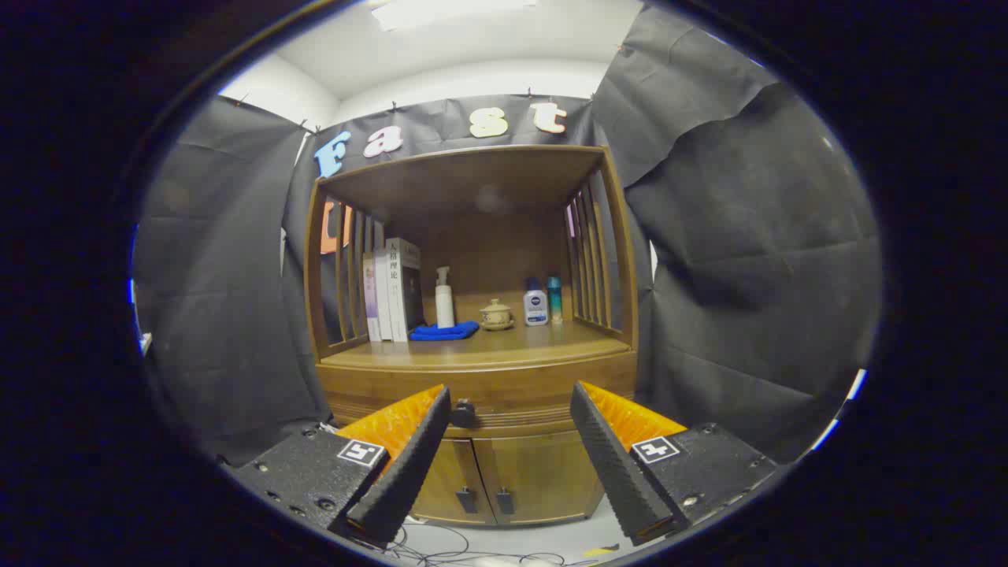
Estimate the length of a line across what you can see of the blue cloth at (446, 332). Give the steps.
True span ~ 16.4 cm
Opposite edges: (409, 336), (477, 329)
Span in pixels = sqrt((477 - 409)**2 + (336 - 329)**2) = 68 px
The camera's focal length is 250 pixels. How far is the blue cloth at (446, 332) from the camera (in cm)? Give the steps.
Depth = focal length * true span / span in pixels = 250 * 16.4 / 68 = 60.3 cm
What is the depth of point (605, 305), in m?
0.473
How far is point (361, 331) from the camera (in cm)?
53.1
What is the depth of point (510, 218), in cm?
71.3
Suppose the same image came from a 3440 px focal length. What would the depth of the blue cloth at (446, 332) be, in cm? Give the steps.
Depth = focal length * true span / span in pixels = 3440 * 16.4 / 68 = 829.6 cm
